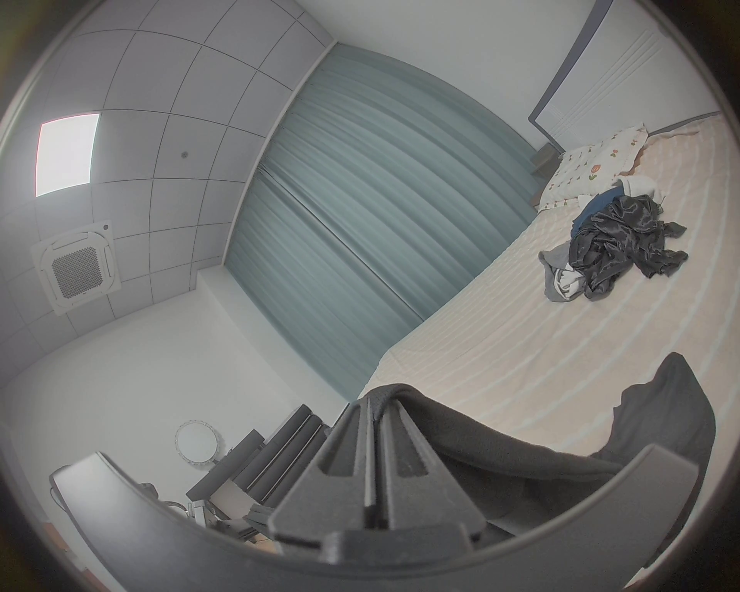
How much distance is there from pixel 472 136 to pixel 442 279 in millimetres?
1206

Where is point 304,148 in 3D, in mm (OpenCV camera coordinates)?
(-660, -1507, 1696)

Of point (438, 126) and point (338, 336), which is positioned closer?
point (438, 126)

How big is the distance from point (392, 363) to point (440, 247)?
0.989 metres

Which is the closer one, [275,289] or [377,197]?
[377,197]

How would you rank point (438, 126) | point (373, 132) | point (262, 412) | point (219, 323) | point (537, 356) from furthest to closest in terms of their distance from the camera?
point (219, 323), point (262, 412), point (373, 132), point (438, 126), point (537, 356)

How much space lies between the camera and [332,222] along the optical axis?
6.044 ft

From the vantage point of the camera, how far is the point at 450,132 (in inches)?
48.50

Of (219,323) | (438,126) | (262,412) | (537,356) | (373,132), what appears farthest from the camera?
(219,323)

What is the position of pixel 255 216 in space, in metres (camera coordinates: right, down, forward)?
(-1.420, -1.009, 2.187)

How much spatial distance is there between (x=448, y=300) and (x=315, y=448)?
2.128 meters

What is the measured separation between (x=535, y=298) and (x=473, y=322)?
305 millimetres

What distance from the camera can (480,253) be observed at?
1455 millimetres

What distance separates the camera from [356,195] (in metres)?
1.678

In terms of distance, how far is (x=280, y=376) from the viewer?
2.273 metres

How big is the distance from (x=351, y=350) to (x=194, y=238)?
243.0cm

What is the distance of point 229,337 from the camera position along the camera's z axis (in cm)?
242.3

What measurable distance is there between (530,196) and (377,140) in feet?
4.439

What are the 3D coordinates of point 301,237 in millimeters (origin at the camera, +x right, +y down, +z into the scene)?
(-730, -634, 2028)

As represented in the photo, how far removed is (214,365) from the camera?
6.869 ft

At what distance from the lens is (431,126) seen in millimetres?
1265

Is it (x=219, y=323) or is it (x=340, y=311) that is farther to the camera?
(x=219, y=323)

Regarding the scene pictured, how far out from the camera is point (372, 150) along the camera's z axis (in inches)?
58.84
